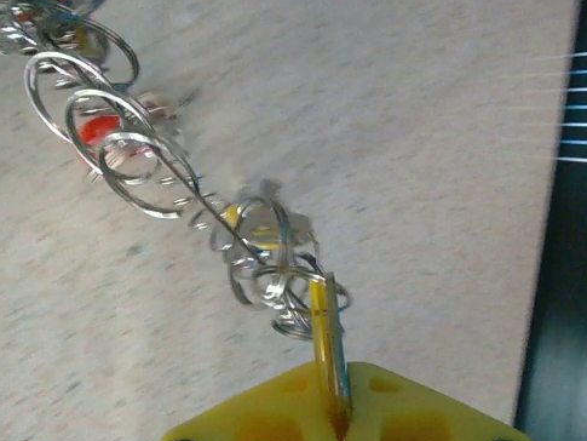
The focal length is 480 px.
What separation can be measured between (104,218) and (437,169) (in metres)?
0.25

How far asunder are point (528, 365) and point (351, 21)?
0.43 meters

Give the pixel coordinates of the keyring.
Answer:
(168, 212)

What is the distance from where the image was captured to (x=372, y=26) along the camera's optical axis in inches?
12.13

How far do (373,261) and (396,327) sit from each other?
6.7 cm

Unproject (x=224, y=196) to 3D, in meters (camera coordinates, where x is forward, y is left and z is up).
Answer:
(0.271, 0.038, 0.013)

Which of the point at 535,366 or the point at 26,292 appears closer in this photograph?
the point at 26,292

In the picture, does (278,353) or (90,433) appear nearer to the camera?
(90,433)

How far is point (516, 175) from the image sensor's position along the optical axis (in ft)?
1.44

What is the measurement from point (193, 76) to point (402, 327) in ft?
0.82

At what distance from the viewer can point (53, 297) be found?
0.754 feet

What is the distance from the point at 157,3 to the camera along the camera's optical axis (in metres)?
0.23

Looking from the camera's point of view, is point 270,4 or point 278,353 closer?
point 270,4

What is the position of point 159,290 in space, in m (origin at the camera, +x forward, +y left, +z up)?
(0.259, 0.071, -0.037)

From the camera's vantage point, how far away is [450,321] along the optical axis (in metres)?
0.42

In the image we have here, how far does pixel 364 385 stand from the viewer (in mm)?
79

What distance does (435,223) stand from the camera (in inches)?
14.96

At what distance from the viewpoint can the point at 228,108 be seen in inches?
10.30
